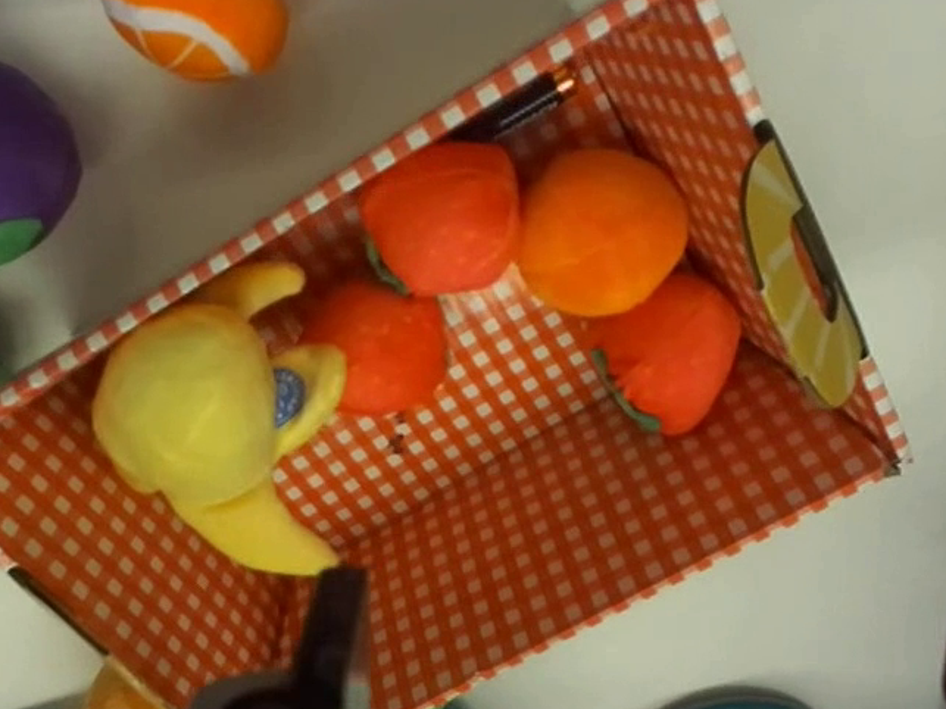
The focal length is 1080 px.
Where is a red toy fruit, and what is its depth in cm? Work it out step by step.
Pixel: (387, 352)
Edge pixels: (371, 280), (376, 415)
Size in the image = √((376 − 371)² + (415 − 280)²) = 135 px
True size ≈ 4.6 cm
Depth = focal length × true size ÷ size in the image = 1080 × 4.6 ÷ 135 = 36.8 cm
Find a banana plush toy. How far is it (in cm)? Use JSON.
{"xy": [190, 405], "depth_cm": 30.2}
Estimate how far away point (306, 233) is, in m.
0.390
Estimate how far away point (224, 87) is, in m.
0.366
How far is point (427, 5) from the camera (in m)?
0.358
